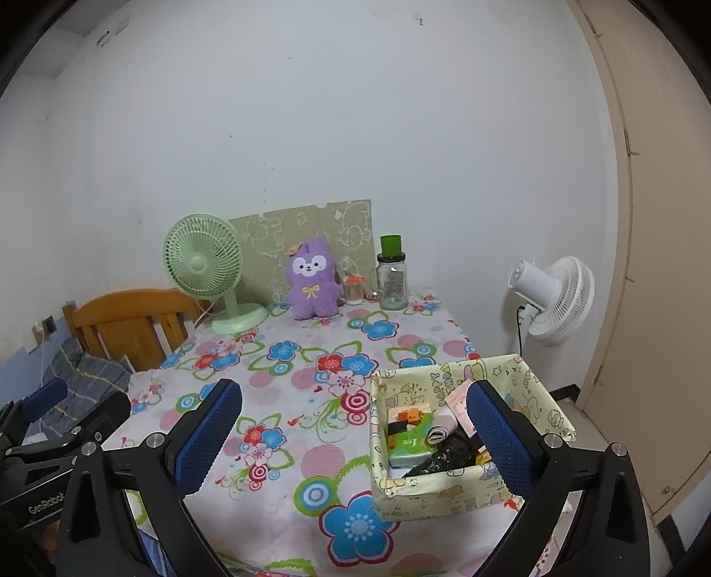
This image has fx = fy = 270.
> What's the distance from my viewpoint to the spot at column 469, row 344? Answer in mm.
511 mm
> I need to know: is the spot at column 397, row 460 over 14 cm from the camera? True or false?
true
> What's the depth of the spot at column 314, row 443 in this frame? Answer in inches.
13.1 in
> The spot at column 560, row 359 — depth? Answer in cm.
96.1 cm
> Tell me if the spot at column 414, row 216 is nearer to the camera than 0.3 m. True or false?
false
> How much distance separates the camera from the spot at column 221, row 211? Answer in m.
0.718 m
